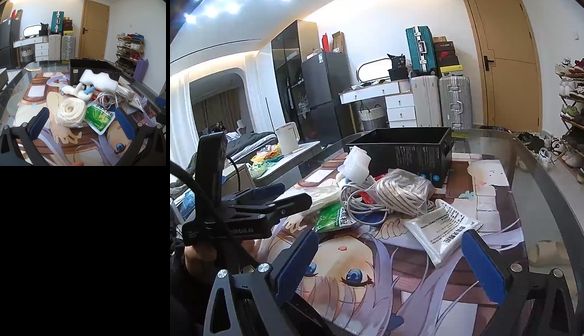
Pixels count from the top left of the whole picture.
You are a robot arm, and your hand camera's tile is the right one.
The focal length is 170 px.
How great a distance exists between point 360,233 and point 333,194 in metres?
0.090

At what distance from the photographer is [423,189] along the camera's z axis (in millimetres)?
191

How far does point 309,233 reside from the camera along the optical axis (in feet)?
0.302

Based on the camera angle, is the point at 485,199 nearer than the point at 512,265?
No

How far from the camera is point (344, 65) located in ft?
7.134

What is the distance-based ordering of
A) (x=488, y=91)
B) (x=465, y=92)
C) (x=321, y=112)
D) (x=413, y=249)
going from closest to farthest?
(x=413, y=249)
(x=465, y=92)
(x=488, y=91)
(x=321, y=112)

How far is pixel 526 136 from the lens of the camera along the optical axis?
1.248 metres

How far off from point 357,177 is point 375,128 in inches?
76.51

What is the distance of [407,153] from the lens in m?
0.253

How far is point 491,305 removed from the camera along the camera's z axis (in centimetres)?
8.4

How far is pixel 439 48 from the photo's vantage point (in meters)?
1.484

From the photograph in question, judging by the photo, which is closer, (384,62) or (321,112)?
(384,62)

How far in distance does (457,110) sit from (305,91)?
214.4 cm

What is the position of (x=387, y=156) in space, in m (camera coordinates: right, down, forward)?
(0.016, -0.018, 0.273)

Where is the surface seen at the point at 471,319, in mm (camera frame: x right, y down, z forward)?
(70, 115, 79)

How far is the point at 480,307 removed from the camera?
86mm

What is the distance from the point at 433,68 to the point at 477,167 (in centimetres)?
166.9
